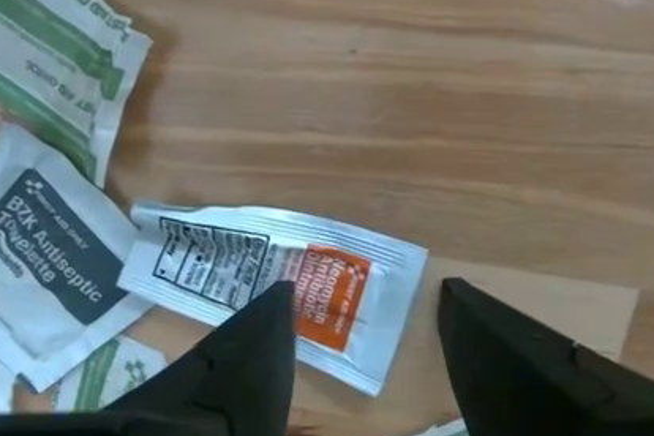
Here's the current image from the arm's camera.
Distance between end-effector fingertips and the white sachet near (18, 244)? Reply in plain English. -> 72 mm, roughly.
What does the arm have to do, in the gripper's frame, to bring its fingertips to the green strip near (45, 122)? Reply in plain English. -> Approximately 62 mm to the left, 38 mm up and 3 mm back.
